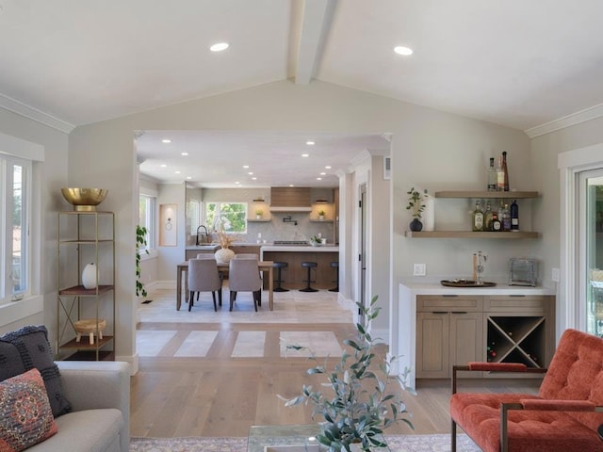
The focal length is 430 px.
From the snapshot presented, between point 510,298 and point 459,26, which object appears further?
point 510,298

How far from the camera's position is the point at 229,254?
747 cm

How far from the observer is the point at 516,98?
11.3 feet

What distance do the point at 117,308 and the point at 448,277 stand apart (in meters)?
3.24

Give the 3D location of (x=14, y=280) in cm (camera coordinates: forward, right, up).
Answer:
(345, -232, -44)

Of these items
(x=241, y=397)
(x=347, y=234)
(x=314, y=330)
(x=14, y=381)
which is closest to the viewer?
(x=14, y=381)

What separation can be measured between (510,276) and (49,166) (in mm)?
4391

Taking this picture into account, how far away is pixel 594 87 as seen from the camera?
9.50 feet

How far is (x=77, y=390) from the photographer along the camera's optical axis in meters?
2.40

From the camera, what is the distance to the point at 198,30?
2730 millimetres

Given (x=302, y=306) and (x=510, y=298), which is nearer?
(x=510, y=298)

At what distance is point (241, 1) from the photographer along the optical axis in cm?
248

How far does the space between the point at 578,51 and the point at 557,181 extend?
148 centimetres

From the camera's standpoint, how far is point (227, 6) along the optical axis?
250cm

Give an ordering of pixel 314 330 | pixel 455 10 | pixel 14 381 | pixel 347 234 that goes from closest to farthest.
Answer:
pixel 14 381 < pixel 455 10 < pixel 314 330 < pixel 347 234

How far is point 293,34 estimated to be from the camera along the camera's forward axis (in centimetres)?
308

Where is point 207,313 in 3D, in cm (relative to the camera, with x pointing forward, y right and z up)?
(698, -154, -143)

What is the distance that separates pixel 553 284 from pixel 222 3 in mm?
3524

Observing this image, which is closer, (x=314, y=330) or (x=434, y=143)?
(x=434, y=143)

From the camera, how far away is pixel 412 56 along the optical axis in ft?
10.1

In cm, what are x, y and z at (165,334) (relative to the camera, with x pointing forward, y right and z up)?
(562, -180, -144)

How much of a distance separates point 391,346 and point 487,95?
251cm

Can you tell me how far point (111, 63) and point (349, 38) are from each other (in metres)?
1.67
